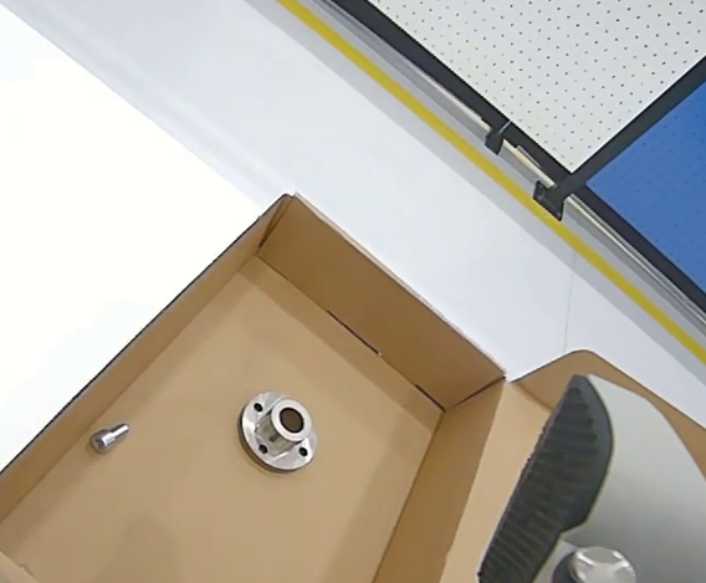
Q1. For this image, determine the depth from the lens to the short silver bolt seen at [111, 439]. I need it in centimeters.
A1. Somewhere near 31.3 cm.

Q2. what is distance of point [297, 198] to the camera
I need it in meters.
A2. About 0.419 m from the camera.

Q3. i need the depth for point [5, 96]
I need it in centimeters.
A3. 40.6 cm or so.

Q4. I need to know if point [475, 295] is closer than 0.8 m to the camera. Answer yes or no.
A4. no

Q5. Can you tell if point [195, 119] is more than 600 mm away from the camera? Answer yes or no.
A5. yes

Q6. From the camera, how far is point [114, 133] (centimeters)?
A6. Around 44.1 cm.

